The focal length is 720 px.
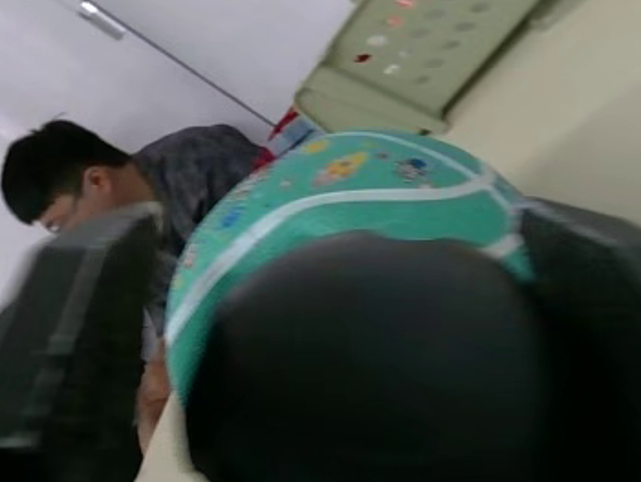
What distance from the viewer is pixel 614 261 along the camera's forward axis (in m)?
0.07

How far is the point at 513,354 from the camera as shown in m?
0.07

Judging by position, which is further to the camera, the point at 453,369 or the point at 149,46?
the point at 149,46

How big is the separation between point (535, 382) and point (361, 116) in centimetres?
52.6

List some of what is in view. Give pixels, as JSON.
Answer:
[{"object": "black handle", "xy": [369, 413]}]

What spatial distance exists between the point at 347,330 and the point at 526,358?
1.8cm

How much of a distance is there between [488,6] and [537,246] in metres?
0.47

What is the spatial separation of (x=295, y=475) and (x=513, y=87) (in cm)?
48.1

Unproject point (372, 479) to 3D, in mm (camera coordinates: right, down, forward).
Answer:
(4, 21, 66)

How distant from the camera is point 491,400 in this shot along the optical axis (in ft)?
0.23

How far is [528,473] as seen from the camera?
0.228ft

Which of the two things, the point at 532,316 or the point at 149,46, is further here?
the point at 149,46

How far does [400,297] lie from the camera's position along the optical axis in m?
0.08

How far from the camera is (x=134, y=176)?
4.444 feet

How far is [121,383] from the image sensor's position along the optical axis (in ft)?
0.25

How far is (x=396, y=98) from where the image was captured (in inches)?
22.48

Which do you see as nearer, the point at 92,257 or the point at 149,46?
the point at 92,257

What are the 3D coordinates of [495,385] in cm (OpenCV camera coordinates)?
(1.7, 1.4, 7.2)
